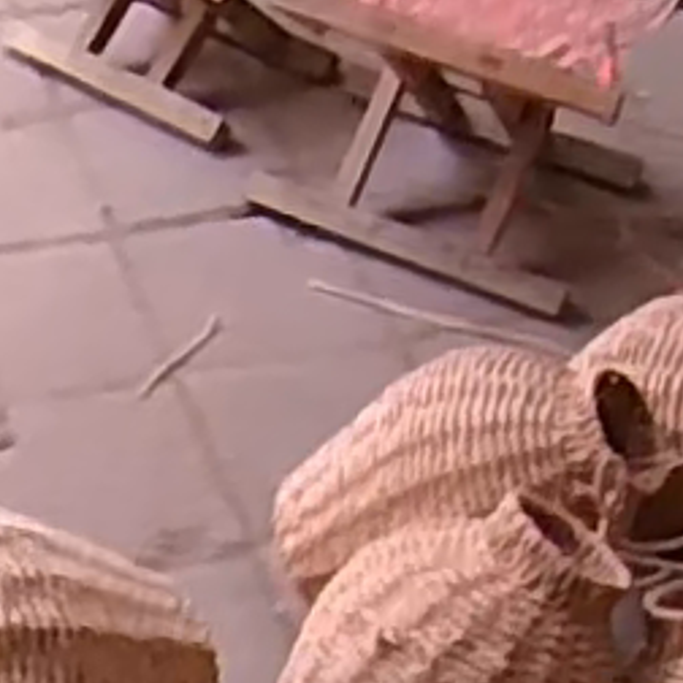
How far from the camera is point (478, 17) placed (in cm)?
147.8

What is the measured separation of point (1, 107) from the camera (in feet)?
5.63

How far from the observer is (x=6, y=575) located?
29.93 inches

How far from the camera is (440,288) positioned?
1569 mm

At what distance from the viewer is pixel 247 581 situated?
125.2 cm

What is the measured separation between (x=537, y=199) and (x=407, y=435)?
636mm

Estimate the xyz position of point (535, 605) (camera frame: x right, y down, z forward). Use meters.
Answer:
(0.106, 0.144, 0.900)

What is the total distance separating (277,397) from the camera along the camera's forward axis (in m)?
1.39

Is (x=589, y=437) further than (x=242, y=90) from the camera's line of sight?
No

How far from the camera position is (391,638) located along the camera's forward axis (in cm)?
89.8

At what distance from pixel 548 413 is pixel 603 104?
0.44 meters

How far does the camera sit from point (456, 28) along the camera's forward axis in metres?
1.44

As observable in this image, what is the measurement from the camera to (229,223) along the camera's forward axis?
161.0 cm

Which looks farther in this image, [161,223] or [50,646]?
[161,223]

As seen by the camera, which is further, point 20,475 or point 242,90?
point 242,90

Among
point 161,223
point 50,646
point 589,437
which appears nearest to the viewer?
point 50,646

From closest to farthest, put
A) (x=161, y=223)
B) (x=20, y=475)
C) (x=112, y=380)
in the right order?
1. (x=20, y=475)
2. (x=112, y=380)
3. (x=161, y=223)

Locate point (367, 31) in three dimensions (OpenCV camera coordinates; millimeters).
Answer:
(22, -273, 1472)

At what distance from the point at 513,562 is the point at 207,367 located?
0.57 m

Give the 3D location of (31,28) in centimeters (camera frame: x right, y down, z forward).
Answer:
(-34.0, -34.3, 180.2)

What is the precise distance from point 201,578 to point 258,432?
0.15 meters

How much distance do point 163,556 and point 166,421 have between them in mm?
162

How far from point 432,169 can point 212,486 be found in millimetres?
513
